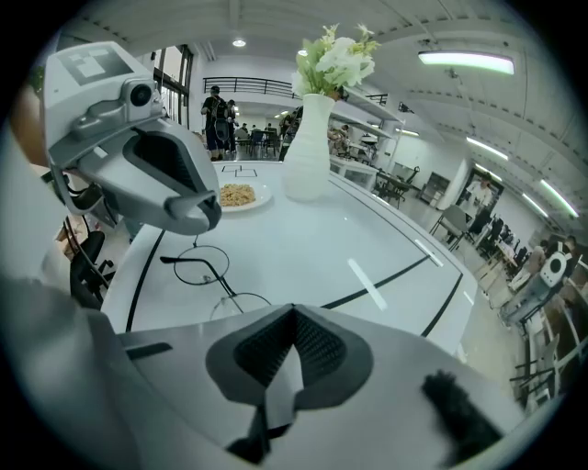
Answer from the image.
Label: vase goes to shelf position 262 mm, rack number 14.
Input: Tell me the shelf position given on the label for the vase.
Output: The shelf position for the vase is 262 mm.
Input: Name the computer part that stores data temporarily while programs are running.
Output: RAM
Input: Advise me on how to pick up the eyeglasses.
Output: Grip them gently by the frame and avoid touching or squeezing the lenses.
Input: Calculate the distance from the spot at (308, 169) to the point seen at (322, 247). Round it.
Output: Around 15 centimeters
Input: With the point seen at (322, 247) as zero, what's the depth of the spot at (385, 150)? Round it.
Output: Around 223 centimeters
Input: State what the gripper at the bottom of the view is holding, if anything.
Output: Nothing, it's empty.
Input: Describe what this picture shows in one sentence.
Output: A fisheye view from a robot shows a white table with a vase of flowers, a plate of food and a pair of glasses, with another robot gripper at the left and people in a large room behind.
